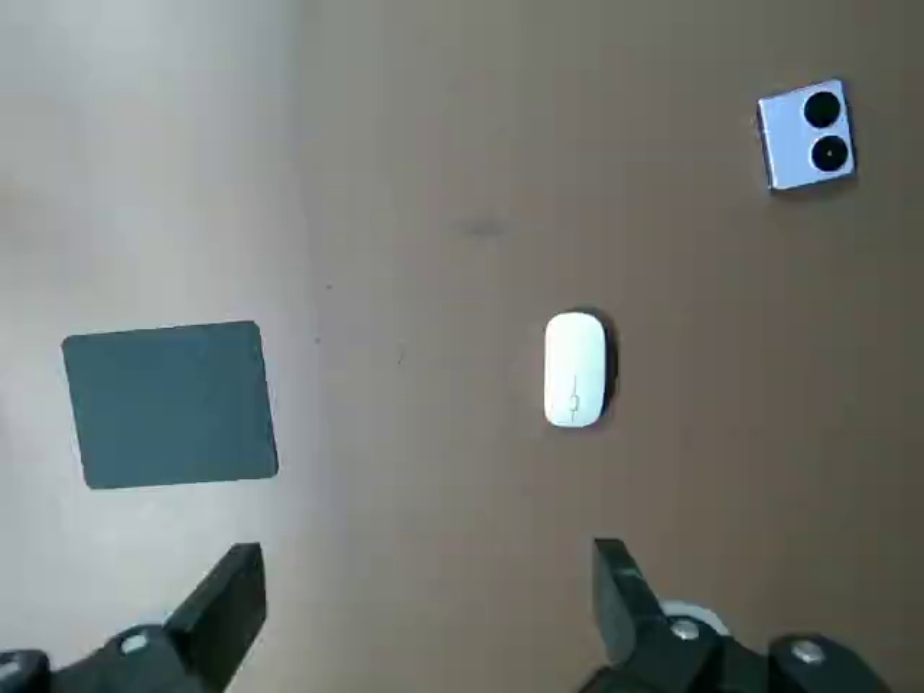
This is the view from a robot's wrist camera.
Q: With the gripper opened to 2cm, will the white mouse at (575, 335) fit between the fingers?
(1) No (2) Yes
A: (1) No
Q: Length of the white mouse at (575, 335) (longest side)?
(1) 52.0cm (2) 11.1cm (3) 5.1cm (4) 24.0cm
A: (2) 11.1cm
